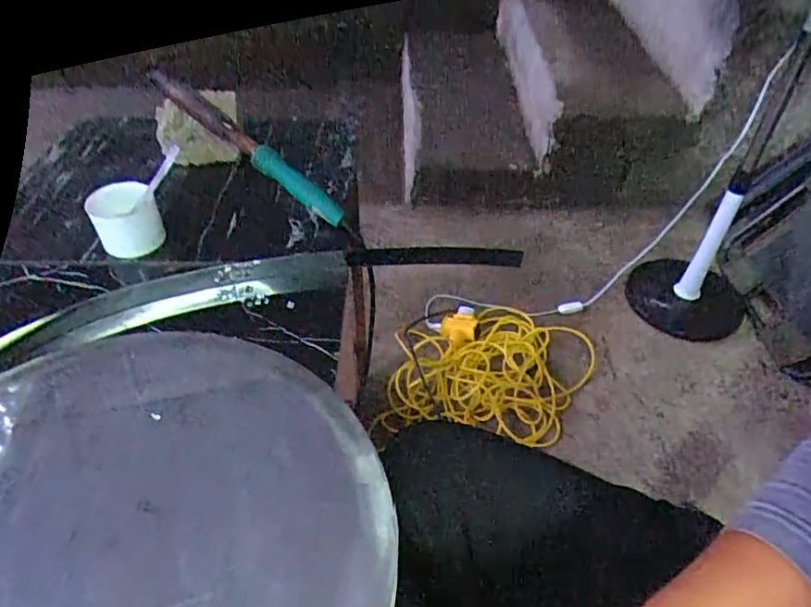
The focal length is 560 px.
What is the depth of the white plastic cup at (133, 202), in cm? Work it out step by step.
Endpoints: (84, 208), (179, 152)
Real size ≈ 11.6 cm
Size in the image = √((179 − 84)² + (208 − 152)²) = 110 px
Depth = focal length × real size / size in the image = 560 × 11.6 / 110 = 59.1 cm
